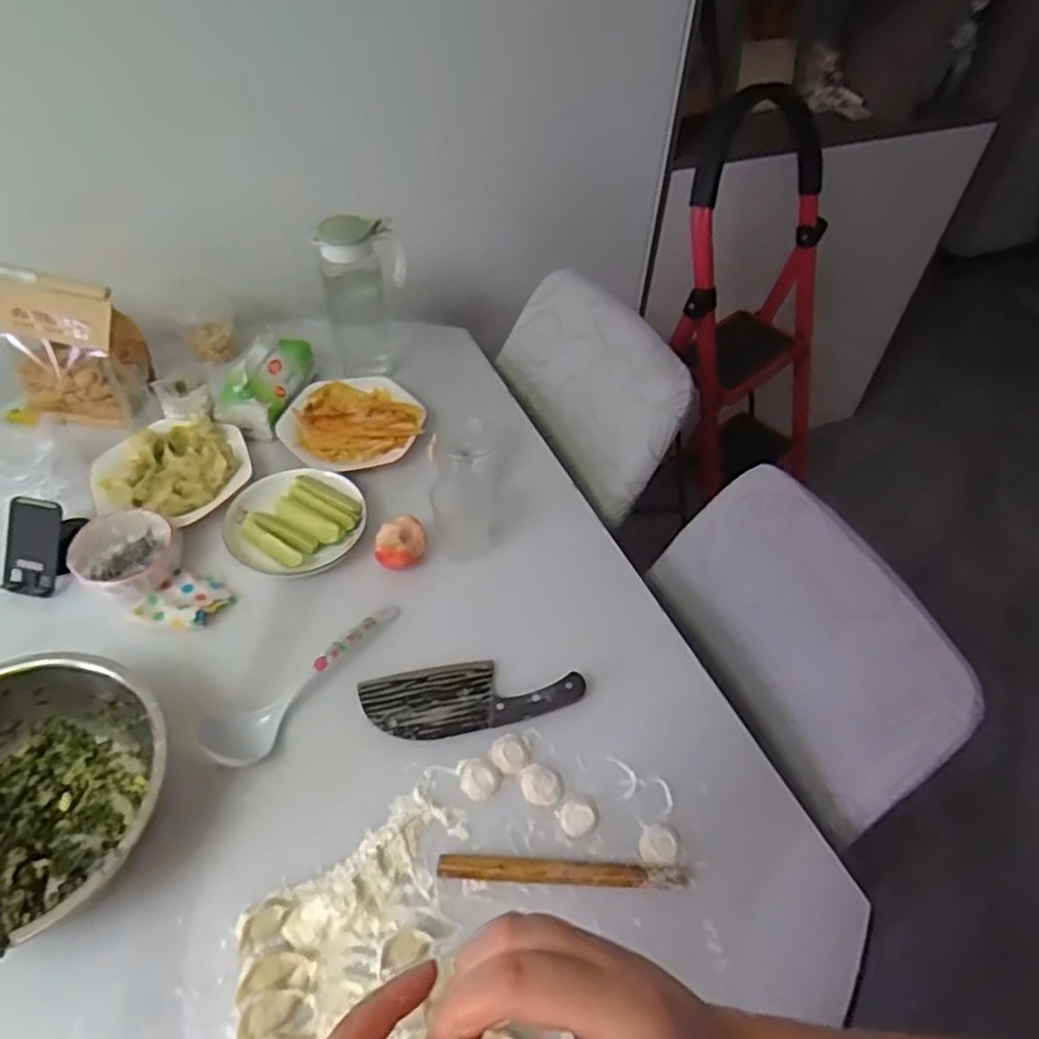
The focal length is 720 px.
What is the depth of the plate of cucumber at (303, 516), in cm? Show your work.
Endpoints: (223, 522), (366, 522)
True span ≈ 18.7 cm
Span in pixels = 366 - 223 = 143 px
Depth = focal length · true span / span in pixels = 720 · 18.7 / 143 = 94.2 cm
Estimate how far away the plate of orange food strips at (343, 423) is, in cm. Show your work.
Endpoints: (275, 435), (426, 416)
True span ≈ 22.4 cm
Span in pixels = √((426 - 275)² + (435 - 416)²) = 152 px
Depth = focal length · true span / span in pixels = 720 · 22.4 / 152 = 106.1 cm
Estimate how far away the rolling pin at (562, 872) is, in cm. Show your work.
Endpoints: (436, 866), (687, 878)
True span ≈ 23.5 cm
Span in pixels = √((687 - 436)² + (878 - 866)²) = 251 px
Depth = focal length · true span / span in pixels = 720 · 23.5 / 251 = 67.4 cm
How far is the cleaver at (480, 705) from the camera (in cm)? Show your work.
Endpoints: (366, 716), (583, 676)
True span ≈ 24.2 cm
Span in pixels = √((583 - 366)² + (716 - 676)²) = 221 px
Depth = focal length · true span / span in pixels = 720 · 24.2 / 221 = 78.8 cm
